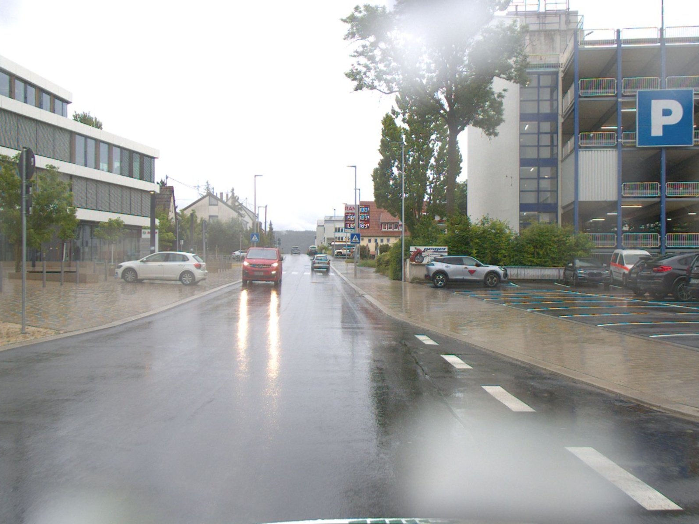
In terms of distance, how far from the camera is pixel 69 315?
15.9 m

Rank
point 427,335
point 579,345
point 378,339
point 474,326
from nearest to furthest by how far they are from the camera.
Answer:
point 579,345 < point 427,335 < point 474,326 < point 378,339

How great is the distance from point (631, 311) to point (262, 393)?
42.3 feet

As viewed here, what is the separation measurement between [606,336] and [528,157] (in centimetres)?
3734

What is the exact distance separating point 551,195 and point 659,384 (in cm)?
4646

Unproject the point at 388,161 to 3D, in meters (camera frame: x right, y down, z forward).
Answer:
(2.99, -7.35, 53.90)

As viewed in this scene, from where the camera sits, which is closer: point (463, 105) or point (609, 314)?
point (609, 314)

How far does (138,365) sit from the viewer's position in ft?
31.4

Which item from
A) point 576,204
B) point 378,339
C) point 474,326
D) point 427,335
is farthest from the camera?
point 378,339

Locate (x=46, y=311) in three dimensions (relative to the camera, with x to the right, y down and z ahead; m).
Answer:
(-7.03, 1.09, 16.60)

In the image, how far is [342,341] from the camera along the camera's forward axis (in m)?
52.8

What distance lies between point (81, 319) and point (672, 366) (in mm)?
11626

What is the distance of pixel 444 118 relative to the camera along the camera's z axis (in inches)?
1780

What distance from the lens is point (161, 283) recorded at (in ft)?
103

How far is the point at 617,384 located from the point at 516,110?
140 ft

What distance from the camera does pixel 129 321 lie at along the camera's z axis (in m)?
15.5

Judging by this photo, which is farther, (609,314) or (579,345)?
(609,314)

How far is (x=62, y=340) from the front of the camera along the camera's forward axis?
486 inches

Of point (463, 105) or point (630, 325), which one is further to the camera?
point (463, 105)

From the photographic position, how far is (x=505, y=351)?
12.1 metres

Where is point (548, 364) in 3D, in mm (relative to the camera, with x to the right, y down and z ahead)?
(2990, 1462, 10505)

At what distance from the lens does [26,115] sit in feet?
213

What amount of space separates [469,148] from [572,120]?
13.4 metres
